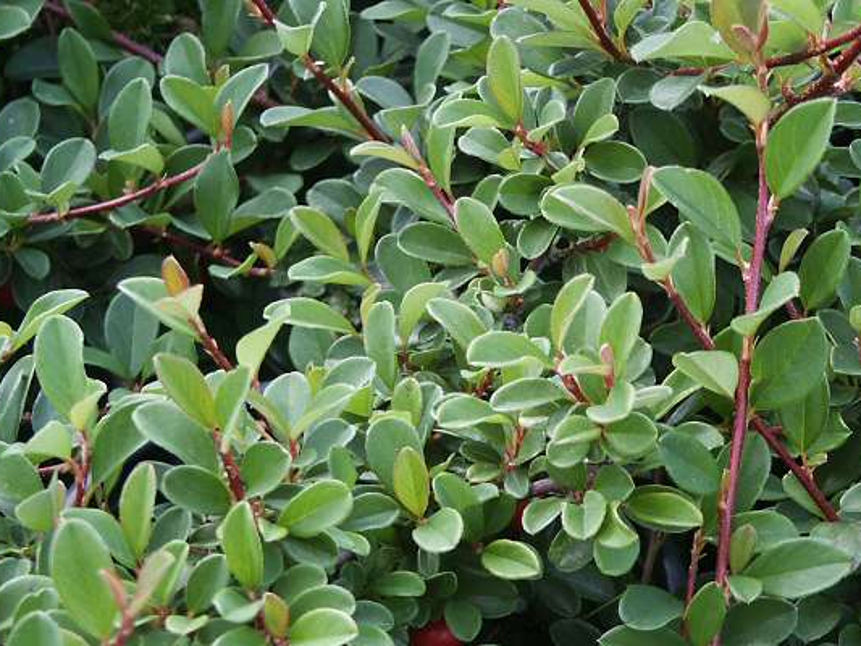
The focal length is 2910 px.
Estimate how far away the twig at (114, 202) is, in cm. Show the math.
Endpoints: (24, 220), (217, 155)
Physical size: about 4.3 cm
Size in pixels = sqrt((217 - 24)^2 + (220 - 155)^2) = 204 px
Depth = focal length * physical size / size in pixels = 2910 * 4.3 / 204 = 61.3 cm
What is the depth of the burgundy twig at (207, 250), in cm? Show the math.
Endpoints: (138, 230), (269, 251)
Physical size: about 2.9 cm
Size in pixels = sqrt((269 - 138)^2 + (251 - 230)^2) = 133 px
Depth = focal length * physical size / size in pixels = 2910 * 2.9 / 133 = 63.5 cm
